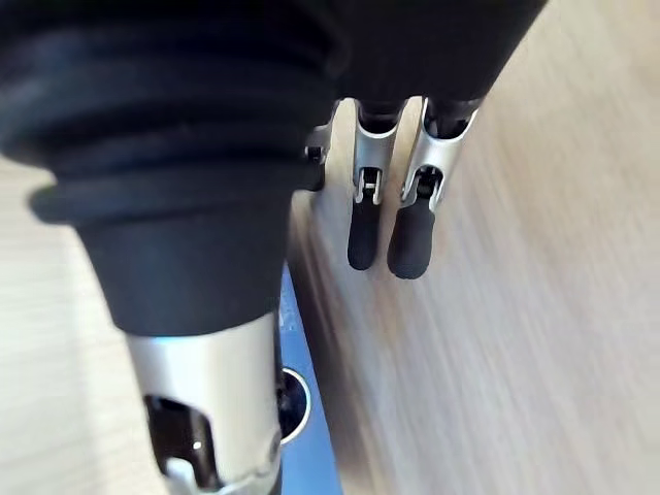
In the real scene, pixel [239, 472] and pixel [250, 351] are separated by 2.4 cm, point to point.
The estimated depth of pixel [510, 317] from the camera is 12.5 cm.
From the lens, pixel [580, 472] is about 11.1 cm away.
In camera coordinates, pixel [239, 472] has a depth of 6.1 cm.
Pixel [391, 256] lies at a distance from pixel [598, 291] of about 7.3 cm.
